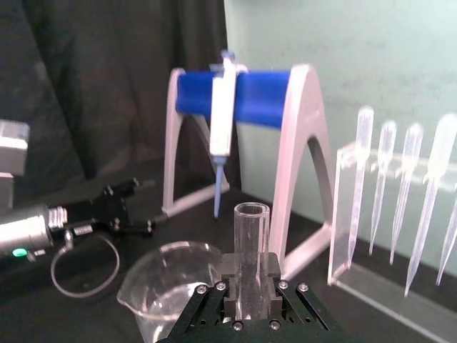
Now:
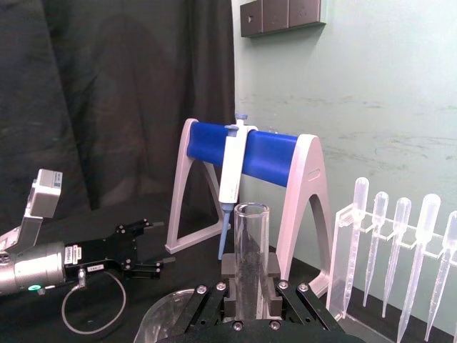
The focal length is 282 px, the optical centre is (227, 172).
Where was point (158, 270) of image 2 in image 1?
[149, 229]
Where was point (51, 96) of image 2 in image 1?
[27, 58]
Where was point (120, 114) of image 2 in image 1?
[106, 77]
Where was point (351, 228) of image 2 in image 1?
[355, 169]
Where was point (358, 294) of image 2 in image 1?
[363, 242]
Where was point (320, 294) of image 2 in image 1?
[323, 249]
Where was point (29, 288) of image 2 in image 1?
[14, 253]
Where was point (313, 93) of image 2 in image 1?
[312, 38]
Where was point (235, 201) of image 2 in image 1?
[227, 152]
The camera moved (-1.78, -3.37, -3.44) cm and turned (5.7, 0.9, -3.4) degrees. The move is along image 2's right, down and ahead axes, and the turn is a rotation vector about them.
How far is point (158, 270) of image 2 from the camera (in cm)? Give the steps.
Match in image 1: (149, 229)
Lens distortion: small
Corrected for the turn = (149, 229) rotated by (-5.7, -0.9, 3.4) degrees = (138, 254)
Shift in x = 138 - 158 = -20 px
Pixels from centre = 138 - 227 = -89 px
Depth = (focal length * move right - pixels from centre * move ahead) / shift = (282 * (-1.78) - (-89) * (-3.44)) / (-20) = (-501.96 - 306.16) / (-20) = -808.12 / (-20) = 40.4 cm
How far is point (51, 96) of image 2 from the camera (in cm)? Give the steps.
Match in image 1: (27, 58)
Lens distortion: small
Corrected for the turn = (27, 58) rotated by (-5.7, -0.9, 3.4) degrees = (34, 77)
Shift in y = 77 - 96 = -19 px
Pixels from centre = 77 - 172 = -95 px
Depth = (focal length * move down - pixels from centre * move ahead) / shift = (282 * (-3.37) - (-95) * (-3.44)) / (-19) = (-950.34 - 326.8) / (-19) = -1277.14 / (-19) = 67.2 cm
